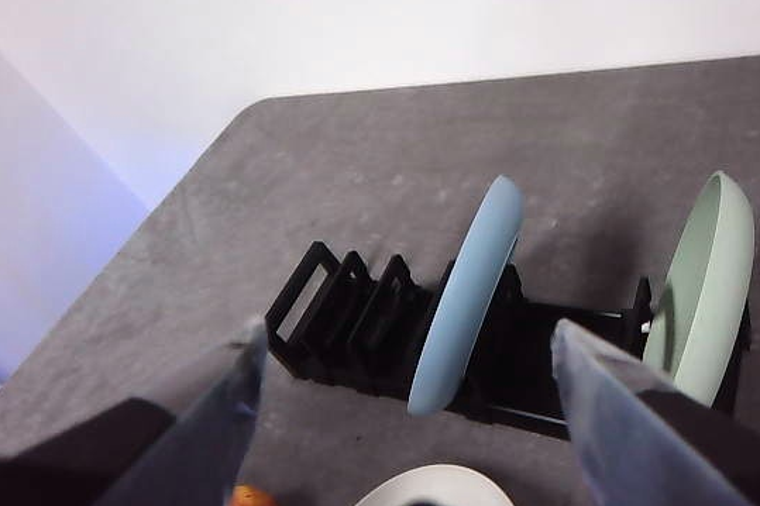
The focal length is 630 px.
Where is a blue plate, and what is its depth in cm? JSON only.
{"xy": [466, 289], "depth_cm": 40.1}
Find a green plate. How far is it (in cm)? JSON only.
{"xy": [705, 282], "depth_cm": 32.4}
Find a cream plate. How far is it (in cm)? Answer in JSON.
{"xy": [487, 496], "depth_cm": 46.0}
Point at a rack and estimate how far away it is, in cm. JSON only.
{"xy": [375, 331], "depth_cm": 60.9}
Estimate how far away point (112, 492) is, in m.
0.07
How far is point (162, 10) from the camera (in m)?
1.06
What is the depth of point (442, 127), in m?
0.84
